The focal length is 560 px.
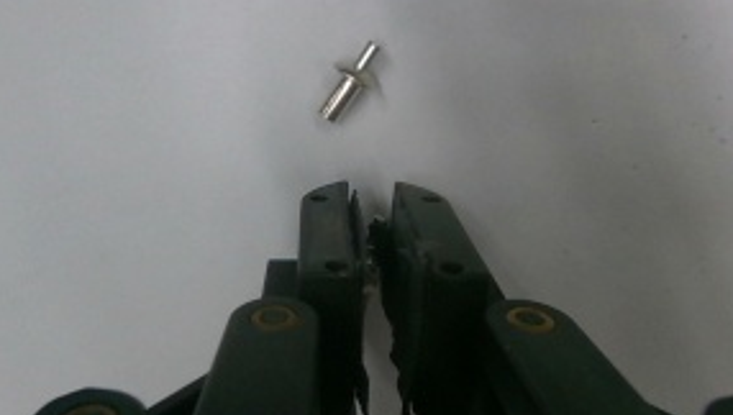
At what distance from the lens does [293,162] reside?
113 millimetres

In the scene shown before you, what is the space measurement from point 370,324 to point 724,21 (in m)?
0.090

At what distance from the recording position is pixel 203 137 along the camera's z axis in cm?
11.2

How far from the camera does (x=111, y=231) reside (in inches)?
4.46

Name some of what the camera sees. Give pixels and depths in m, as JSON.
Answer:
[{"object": "small silver pin", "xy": [354, 83], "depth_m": 0.111}]

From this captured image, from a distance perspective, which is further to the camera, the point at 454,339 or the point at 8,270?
the point at 8,270

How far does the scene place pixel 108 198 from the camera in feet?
0.370

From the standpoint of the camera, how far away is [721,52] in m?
0.115

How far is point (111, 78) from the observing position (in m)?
0.110

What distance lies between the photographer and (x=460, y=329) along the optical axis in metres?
0.074

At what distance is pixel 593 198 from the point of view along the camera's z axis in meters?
0.116

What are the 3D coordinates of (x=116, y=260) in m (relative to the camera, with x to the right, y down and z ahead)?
(-0.053, 0.011, 0.114)

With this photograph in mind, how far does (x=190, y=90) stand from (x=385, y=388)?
0.074 meters

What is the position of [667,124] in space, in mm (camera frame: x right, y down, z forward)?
(59, -17, 116)

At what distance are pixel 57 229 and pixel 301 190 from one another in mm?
53

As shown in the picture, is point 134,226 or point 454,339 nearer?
point 454,339

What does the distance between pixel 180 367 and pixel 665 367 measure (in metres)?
0.101
